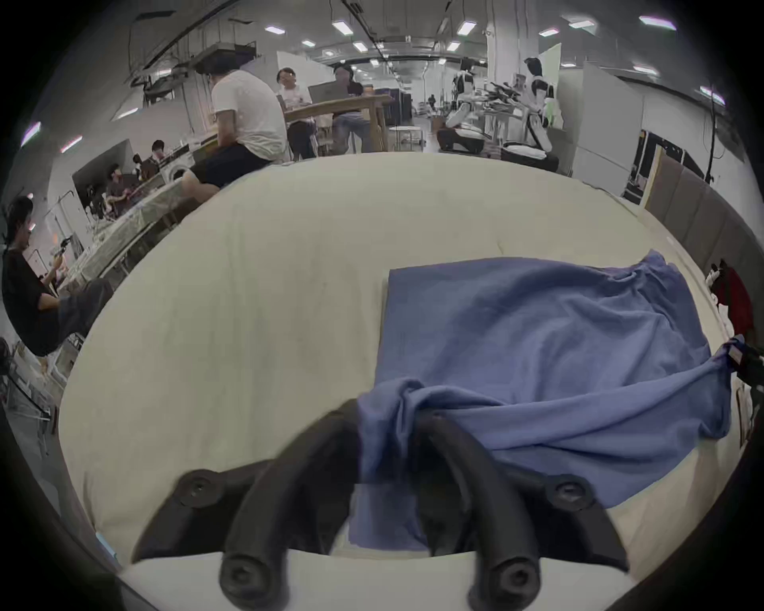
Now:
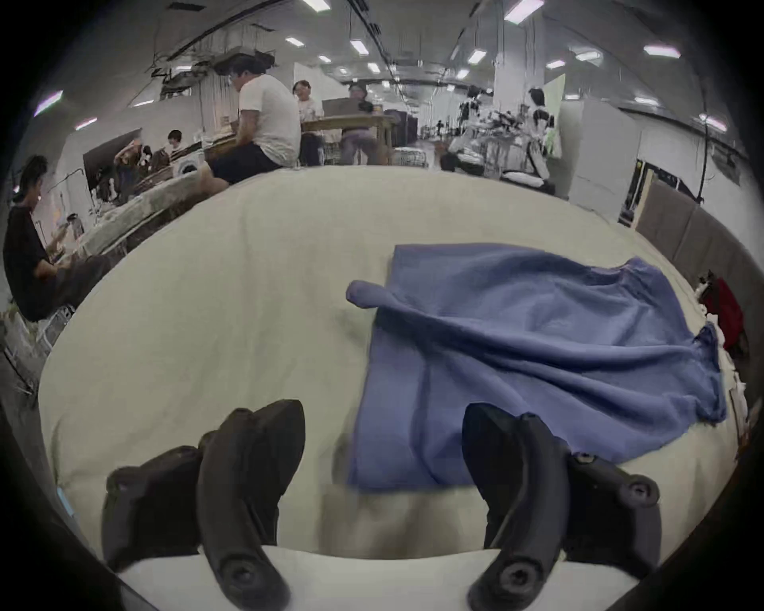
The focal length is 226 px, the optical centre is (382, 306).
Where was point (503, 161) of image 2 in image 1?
[503, 133]
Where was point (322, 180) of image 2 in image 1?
[311, 179]
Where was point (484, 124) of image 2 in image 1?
[480, 96]
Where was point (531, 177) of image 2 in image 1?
[533, 150]
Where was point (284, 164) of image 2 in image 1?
[272, 158]
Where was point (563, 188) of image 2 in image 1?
[567, 161]
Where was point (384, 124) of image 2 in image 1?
[376, 104]
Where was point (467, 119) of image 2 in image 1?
[462, 93]
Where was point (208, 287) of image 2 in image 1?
[201, 328]
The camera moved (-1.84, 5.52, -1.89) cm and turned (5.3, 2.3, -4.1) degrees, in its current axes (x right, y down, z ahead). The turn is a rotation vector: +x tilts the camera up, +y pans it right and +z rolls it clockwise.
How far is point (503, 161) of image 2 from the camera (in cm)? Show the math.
Same point in image 1: (503, 133)
Lens distortion: too large to triangulate
Estimated depth ≈ 267.2 cm
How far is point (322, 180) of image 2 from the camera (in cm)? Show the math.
Same point in image 1: (311, 179)
Lens distortion: too large to triangulate
Estimated depth ≈ 61.0 cm
